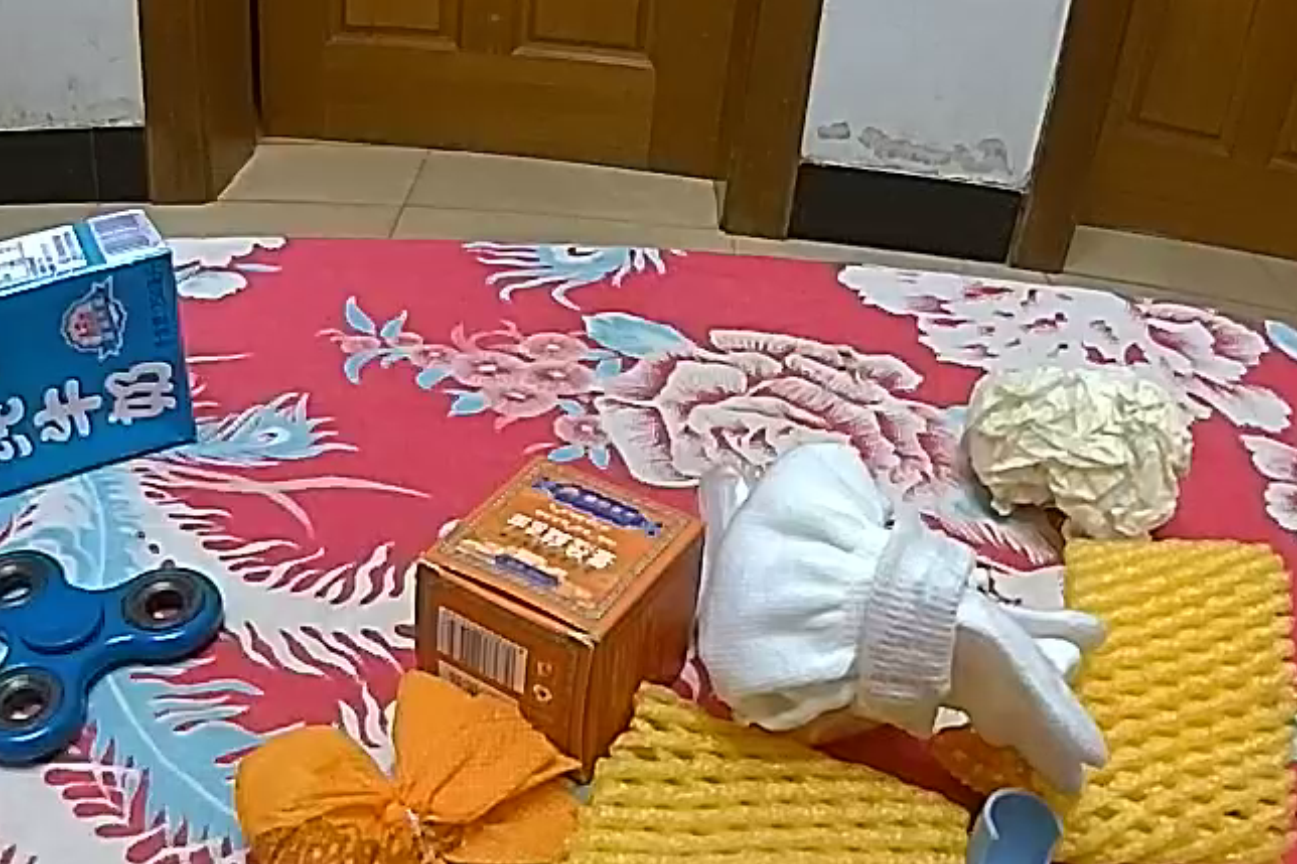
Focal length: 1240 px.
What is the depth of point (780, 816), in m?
0.243
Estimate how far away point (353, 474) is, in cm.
34.8
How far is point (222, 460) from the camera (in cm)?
34.8
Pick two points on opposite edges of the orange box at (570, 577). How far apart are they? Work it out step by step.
Actual span ≈ 5.4 cm
Opposite edges: (500, 695), (626, 486)
Span in pixels = √((626 - 500)² + (695 - 486)²) = 244 px
